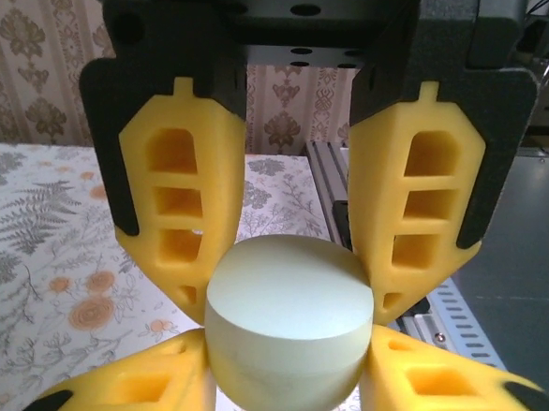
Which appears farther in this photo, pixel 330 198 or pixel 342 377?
pixel 330 198

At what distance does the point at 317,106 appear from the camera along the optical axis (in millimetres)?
665

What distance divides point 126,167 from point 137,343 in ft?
0.965

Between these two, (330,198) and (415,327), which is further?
(330,198)

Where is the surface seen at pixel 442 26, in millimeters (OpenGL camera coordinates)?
(29, 30, -62)

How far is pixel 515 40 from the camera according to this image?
0.062 meters

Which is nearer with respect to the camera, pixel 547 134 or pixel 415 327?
pixel 415 327

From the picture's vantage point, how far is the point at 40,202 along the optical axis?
0.481 meters

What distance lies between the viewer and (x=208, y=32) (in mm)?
67

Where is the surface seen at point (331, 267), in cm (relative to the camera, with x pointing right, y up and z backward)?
(1.4, -1.6, -9.3)

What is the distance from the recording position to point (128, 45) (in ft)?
0.226

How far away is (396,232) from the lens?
0.082 m

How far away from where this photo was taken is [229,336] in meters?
0.072

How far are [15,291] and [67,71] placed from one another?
1.328 ft

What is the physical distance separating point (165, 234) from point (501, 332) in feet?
1.307

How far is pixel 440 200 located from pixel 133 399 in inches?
2.95

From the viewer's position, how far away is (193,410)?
6.7 centimetres
